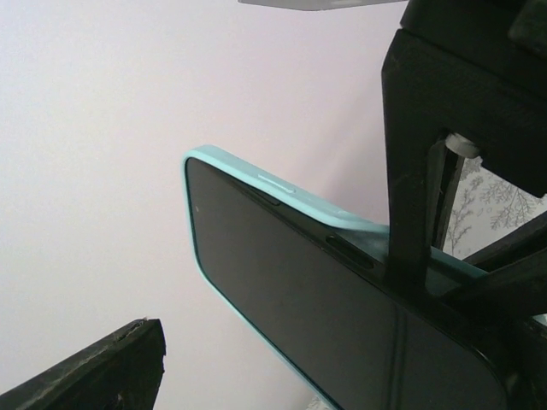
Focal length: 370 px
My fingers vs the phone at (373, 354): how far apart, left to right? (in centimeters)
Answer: right by 1.4 cm
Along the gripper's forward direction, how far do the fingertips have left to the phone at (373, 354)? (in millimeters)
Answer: 8 mm
